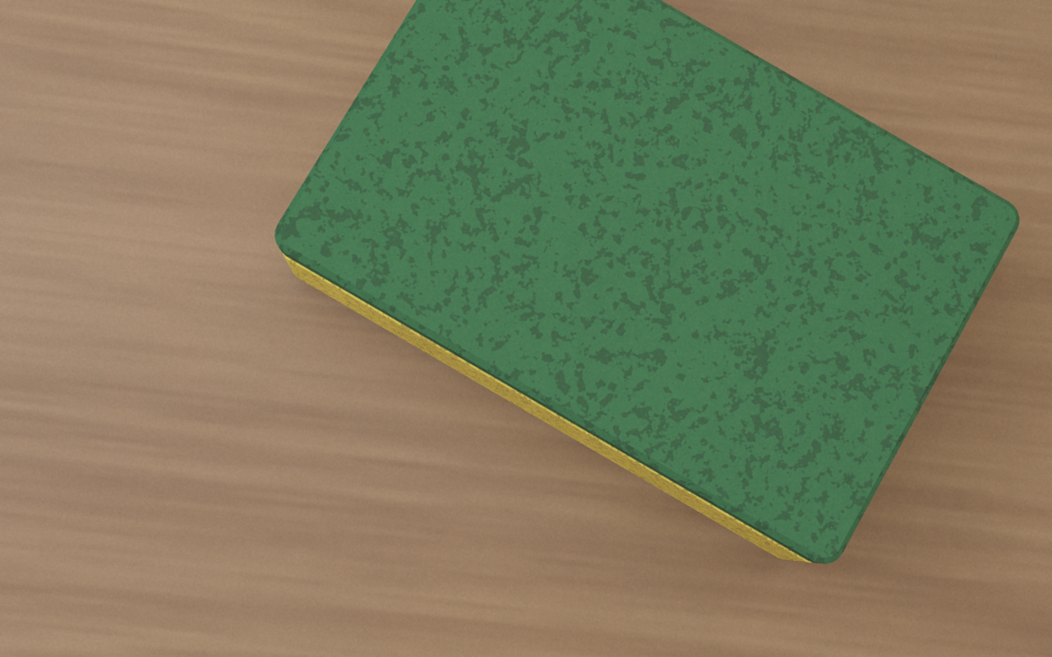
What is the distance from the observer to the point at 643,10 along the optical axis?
240 mm

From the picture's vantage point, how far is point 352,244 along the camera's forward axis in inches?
9.17

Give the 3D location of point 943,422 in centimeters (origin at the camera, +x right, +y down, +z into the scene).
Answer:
(7.2, 1.6, 26.4)

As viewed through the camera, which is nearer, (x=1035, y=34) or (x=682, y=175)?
(x=682, y=175)

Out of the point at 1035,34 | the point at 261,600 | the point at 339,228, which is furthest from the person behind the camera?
the point at 1035,34

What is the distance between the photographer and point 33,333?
0.257 meters

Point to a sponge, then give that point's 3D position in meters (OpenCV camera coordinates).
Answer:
(653,250), at (0.020, -0.012, 0.236)

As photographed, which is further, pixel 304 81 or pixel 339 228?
pixel 304 81

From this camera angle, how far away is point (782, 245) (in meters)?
0.237

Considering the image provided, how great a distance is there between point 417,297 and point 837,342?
6.5cm

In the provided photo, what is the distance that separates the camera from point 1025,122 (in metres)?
0.272

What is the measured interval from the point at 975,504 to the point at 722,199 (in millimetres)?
73

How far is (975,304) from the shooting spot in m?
0.238

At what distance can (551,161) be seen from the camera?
236mm

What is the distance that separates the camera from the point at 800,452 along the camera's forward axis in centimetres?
23.3

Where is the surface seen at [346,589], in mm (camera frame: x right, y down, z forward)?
(-30, 44, 255)

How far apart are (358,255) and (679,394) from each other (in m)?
0.053

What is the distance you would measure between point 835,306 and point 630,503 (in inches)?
1.98
